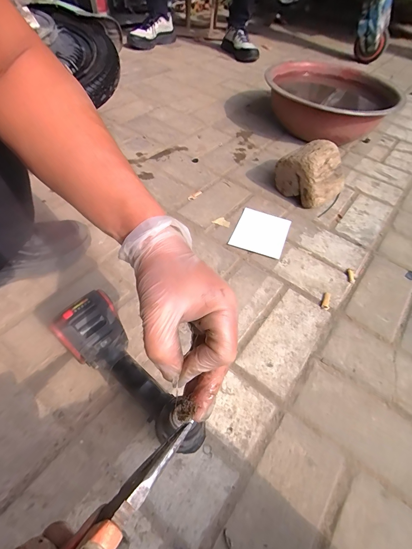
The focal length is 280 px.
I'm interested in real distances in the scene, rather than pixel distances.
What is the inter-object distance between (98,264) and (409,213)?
0.730 meters

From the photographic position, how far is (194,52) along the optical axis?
4.384 ft

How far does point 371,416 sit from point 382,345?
125mm

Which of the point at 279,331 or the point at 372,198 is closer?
the point at 279,331

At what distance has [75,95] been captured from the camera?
25.0cm

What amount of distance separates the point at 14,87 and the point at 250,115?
36.05 inches

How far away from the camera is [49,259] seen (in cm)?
47.6

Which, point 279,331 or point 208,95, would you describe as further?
point 208,95

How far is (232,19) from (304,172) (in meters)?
1.205

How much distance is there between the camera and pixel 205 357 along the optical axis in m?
0.200

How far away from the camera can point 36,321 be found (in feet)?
1.460

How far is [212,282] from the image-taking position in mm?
207

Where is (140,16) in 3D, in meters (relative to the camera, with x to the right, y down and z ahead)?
(-0.378, -1.486, 1.626)

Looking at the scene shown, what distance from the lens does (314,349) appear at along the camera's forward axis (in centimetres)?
45.4

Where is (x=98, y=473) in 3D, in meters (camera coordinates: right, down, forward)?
(-0.126, 0.233, 0.331)

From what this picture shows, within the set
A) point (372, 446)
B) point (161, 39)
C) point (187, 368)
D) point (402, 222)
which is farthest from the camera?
point (161, 39)

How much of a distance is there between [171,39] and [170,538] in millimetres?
1859

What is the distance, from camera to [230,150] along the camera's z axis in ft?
2.679

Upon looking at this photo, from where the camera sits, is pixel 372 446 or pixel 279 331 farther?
pixel 279 331

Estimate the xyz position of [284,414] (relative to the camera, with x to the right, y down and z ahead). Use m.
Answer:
(0.108, 0.193, 0.389)

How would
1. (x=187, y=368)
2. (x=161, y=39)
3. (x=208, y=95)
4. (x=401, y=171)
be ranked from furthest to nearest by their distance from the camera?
(x=161, y=39)
(x=208, y=95)
(x=401, y=171)
(x=187, y=368)

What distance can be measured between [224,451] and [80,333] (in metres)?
0.232

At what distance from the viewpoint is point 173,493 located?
1.074 feet
